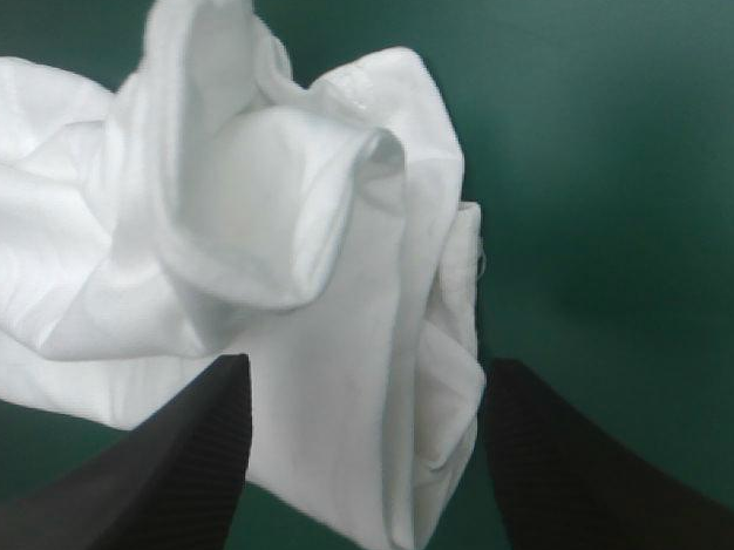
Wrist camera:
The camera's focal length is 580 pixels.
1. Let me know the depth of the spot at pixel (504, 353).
17.2 cm.
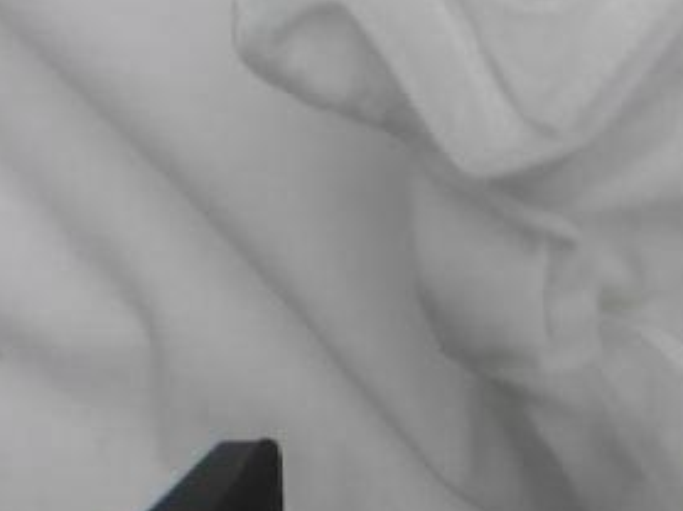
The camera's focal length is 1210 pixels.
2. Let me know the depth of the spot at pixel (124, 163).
20.5 cm.
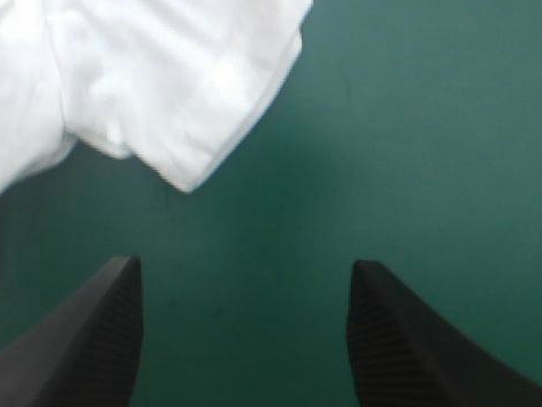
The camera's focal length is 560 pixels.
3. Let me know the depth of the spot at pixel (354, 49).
22.4 cm.
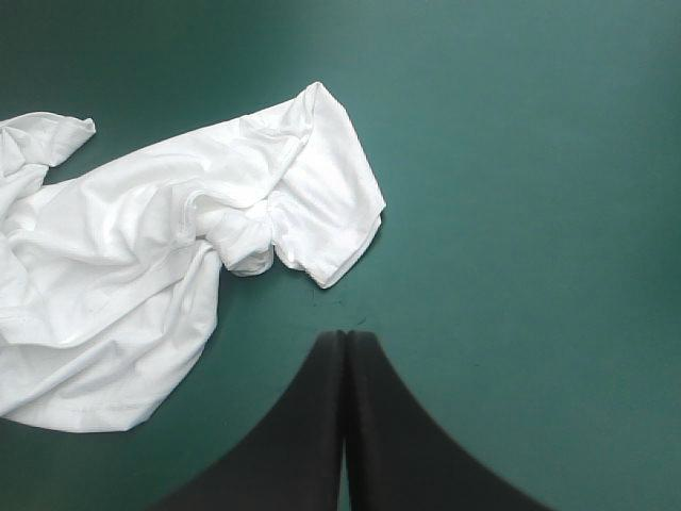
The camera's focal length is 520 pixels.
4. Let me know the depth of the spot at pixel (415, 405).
8.8 cm.
